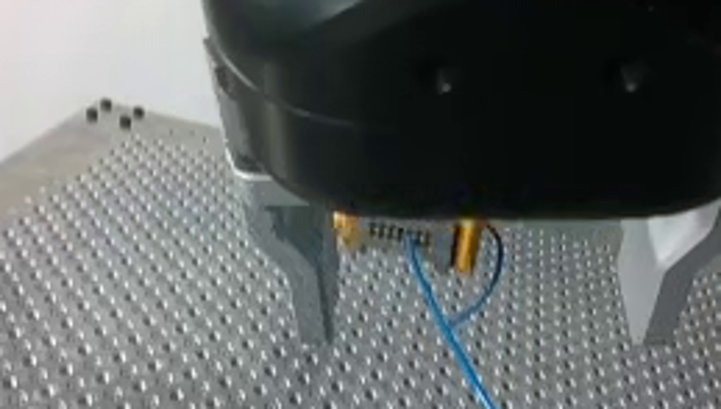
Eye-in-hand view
Q: Estimate the camera's range to point [168, 262].
1) 58.3 cm
2) 112.8 cm
3) 218.2 cm
4) 422.3 cm
A: 1
Q: Can you tell how far point [360, 338] is from the camera?
1) 95.2 cm
2) 30.3 cm
3) 53.7 cm
A: 3
Q: What's the z-distance of point [407, 396] from the camera?
1) 48.9 cm
2) 34.3 cm
A: 1
Q: Determine whether point [583, 282] or point [23, 48] is closer to the camera.
1) point [23, 48]
2) point [583, 282]
A: 2
Q: How far away does point [444, 390] sit from the point where this was shot?
1) 50.1 cm
2) 30.3 cm
A: 1
Q: What depth does the camera see point [343, 287] at?
1) 34.8 cm
2) 59.0 cm
A: 2
